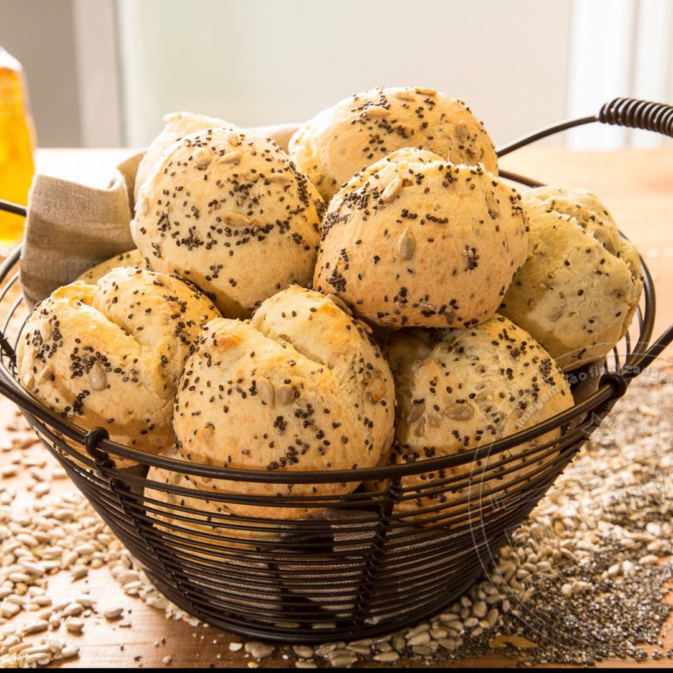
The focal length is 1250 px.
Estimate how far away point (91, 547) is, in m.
0.491
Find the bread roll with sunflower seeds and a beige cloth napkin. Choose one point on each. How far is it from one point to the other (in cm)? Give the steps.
Bread roll with sunflower seeds: pixel (285, 399), depth ≈ 38.5 cm
Beige cloth napkin: pixel (84, 223), depth ≈ 50.3 cm
Gap in the image plane ≈ 10.8 cm
Depth gap = 50.3 - 38.5 = 11.8 cm
Total distance = √(gap in the image plane² + depth gap²) = √(10.8² + 11.8²) = 16.0 cm
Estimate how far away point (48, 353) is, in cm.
41.4
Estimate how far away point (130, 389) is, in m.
0.409
